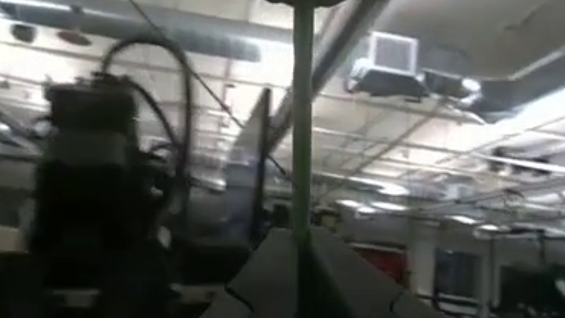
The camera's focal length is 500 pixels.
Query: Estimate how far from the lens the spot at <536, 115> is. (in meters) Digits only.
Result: 4.42
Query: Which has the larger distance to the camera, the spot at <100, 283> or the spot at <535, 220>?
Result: spot at <535, 220>
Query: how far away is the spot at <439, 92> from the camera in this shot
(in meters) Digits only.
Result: 4.17
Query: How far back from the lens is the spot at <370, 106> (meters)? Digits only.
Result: 4.74
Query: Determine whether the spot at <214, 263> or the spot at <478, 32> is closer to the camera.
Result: spot at <214, 263>
